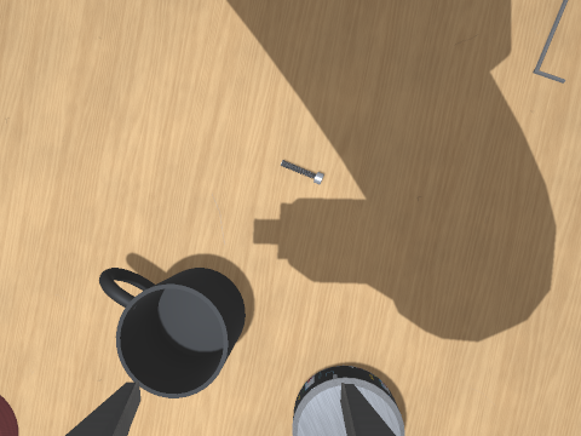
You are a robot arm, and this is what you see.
[request] is the bolt at (308,173) left of the jaws
[reply] nope
[request] What do the fingertips have to move, sideways, up/down and forward/back, to reach the hex key at (547,45)?
[reply] right: 221 mm, up: 112 mm and forward: 260 mm
[request] Work out how far left or right the mug at (176,328) is from the claw.
[reply] left: 72 mm
[request] How far left or right should I steer the arm to line up with the can at (326,406)?
[reply] right: 51 mm
[request] Vertically, in the gripper's view, how far is the bolt at (308,173) from the jaws' center line?
[reply] up: 15 mm
